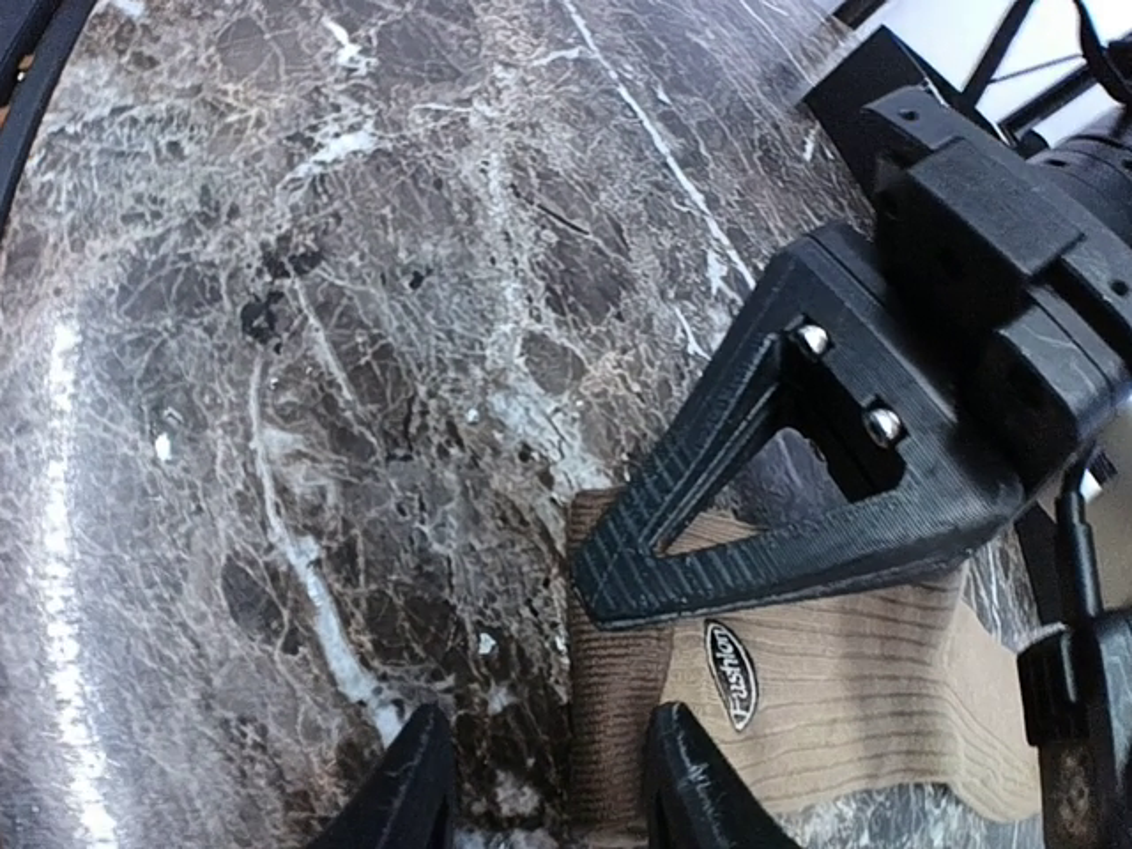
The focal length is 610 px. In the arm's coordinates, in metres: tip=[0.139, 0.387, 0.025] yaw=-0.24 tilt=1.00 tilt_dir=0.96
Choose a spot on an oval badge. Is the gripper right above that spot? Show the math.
Oval badge: at (729, 662)
Spot straight below the gripper: (510, 729)
Gap right in the image ≈ 0.048 m
Gap up in the image ≈ 0.013 m
Image right, in the arm's axes = (cos(yaw), sin(yaw)) = (cos(-0.24), sin(-0.24)) = (0.971, -0.238)
Image up, in the arm's axes = (-sin(yaw), cos(yaw)) = (0.238, 0.971)
Move = gap right × image right + gap up × image up = 0.048 × (0.971, -0.238) + 0.013 × (0.238, 0.971) = (0.050, 0.001) m
New position = tip + move = (0.139, 0.387) + (0.050, 0.001) = (0.189, 0.388) m
Distance to move = √(0.050² + 0.001²) = 0.050 m
Lined up (within 0.02 m)? 0.050 ≥ 0.02, so no
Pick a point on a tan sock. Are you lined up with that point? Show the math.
Tan sock: at (887, 688)
Spot straight below the gripper: (510, 729)
Gap right in the image ≈ 0.119 m
Gap up in the image ≈ 0.000 m
Image right, in the arm's axes = (cos(yaw), sin(yaw)) = (cos(-0.24), sin(-0.24)) = (0.971, -0.238)
Image up, in the arm's axes = (-sin(yaw), cos(yaw)) = (0.238, 0.971)
Move = gap right × image right + gap up × image up = 0.119 × (0.971, -0.238) + 0.000 × (0.238, 0.971) = (0.116, -0.028) m
New position = tip + move = (0.139, 0.387) + (0.116, -0.028) = (0.255, 0.359) m
Distance to move = √(0.116² + (-0.028)²) = 0.119 m
Lined up (within 0.02 m)? 0.119 ≥ 0.02, so no
